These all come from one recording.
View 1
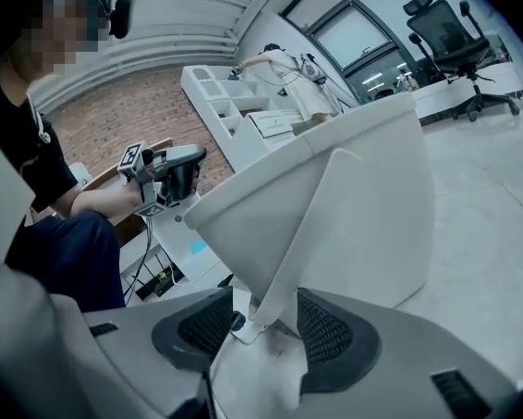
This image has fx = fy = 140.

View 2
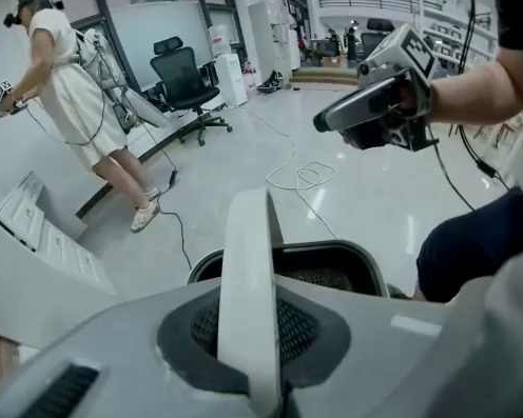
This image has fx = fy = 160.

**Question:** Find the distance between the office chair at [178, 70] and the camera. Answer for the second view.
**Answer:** 130.7 centimeters.

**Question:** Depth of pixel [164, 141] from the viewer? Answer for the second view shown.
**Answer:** 179.1 centimeters.

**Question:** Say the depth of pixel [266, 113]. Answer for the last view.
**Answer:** 196.2 centimeters.

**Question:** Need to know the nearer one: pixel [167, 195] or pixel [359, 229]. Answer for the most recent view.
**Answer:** Pixel [359, 229].

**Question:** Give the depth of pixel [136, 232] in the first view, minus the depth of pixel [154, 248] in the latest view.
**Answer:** 18.6 centimeters.

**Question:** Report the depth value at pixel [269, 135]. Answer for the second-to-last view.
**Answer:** 104.9 centimeters.

